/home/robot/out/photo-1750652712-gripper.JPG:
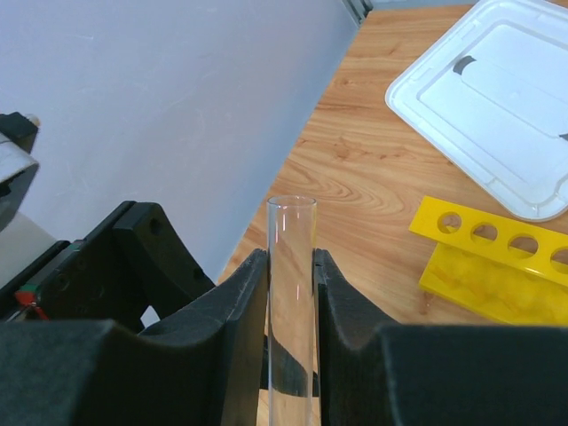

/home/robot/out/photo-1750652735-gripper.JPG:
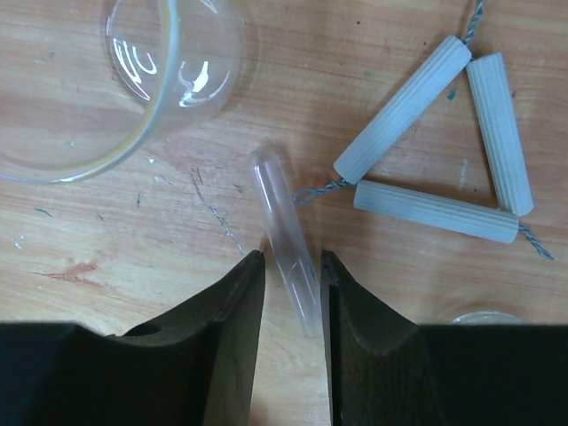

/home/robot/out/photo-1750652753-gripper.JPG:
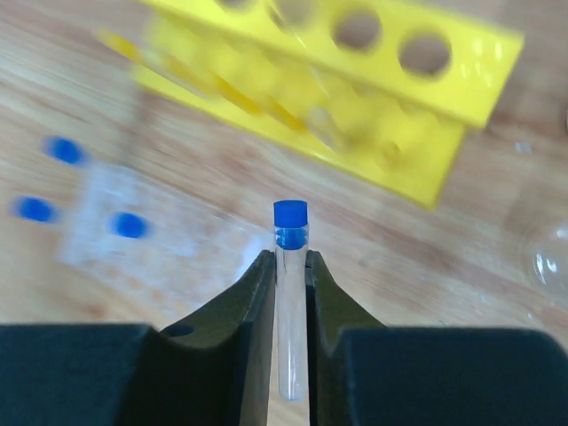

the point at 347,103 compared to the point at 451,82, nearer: The point at 451,82.
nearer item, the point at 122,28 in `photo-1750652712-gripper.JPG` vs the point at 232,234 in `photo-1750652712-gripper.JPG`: The point at 122,28 in `photo-1750652712-gripper.JPG`.
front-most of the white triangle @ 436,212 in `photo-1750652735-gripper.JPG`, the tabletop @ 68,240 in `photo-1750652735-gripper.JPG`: The white triangle.
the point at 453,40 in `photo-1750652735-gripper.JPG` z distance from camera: 112 millimetres.
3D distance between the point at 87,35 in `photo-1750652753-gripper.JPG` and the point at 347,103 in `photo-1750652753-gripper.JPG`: 221 millimetres.
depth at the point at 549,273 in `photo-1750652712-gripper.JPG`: 274 millimetres.
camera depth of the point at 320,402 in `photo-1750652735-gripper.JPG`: 176 millimetres.
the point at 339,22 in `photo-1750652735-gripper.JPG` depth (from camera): 121 millimetres.
